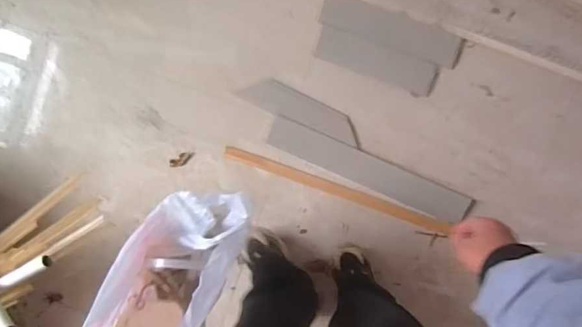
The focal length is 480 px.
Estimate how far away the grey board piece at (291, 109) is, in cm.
112.1
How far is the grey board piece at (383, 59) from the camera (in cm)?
112.0
